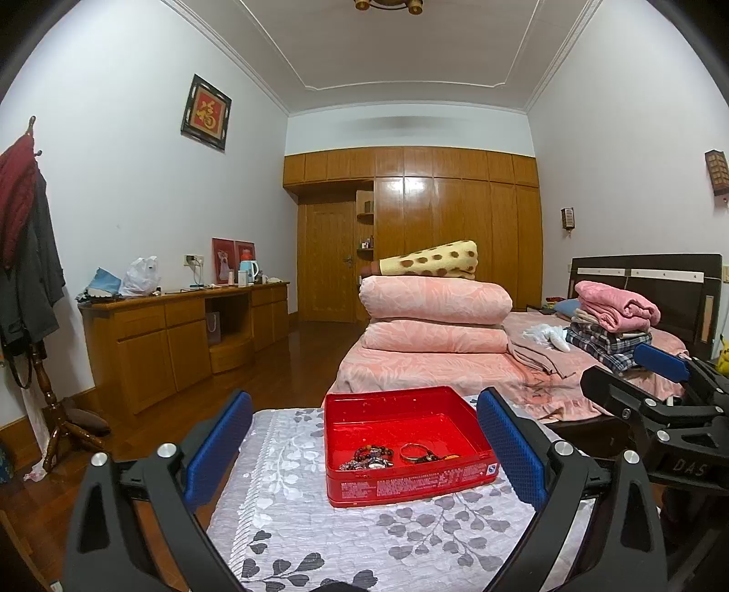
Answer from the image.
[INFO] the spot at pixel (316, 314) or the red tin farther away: The spot at pixel (316, 314).
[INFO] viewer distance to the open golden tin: No open golden tin in this image.
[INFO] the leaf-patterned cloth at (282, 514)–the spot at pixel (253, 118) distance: 3.68 m.
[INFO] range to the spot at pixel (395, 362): 1.05 m.
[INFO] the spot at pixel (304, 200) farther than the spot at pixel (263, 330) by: 1.62 m.
